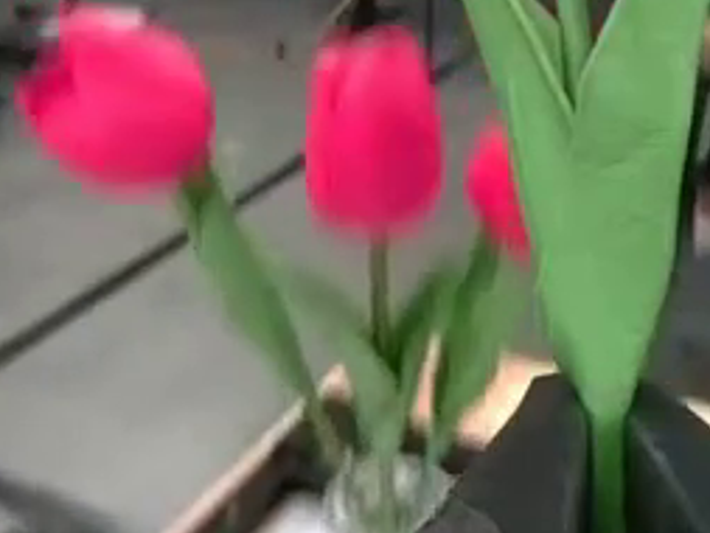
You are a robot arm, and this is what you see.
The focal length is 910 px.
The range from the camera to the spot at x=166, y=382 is 213.6 cm.
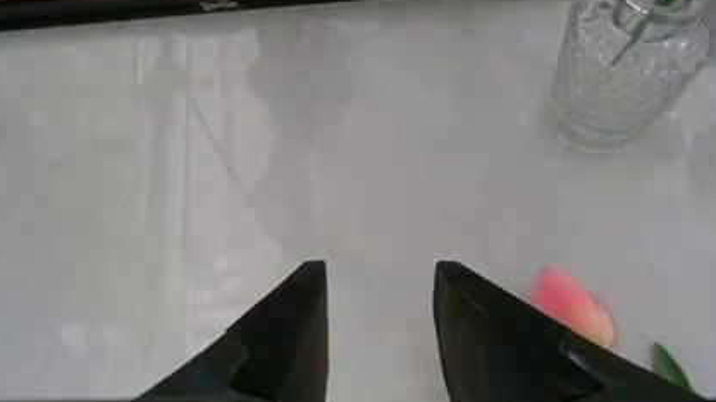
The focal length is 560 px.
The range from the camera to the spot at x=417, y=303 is 29.8 cm.
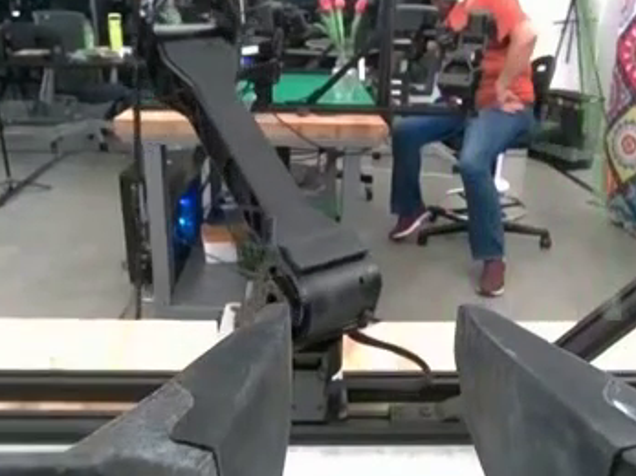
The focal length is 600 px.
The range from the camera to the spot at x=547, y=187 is 387.4 cm.
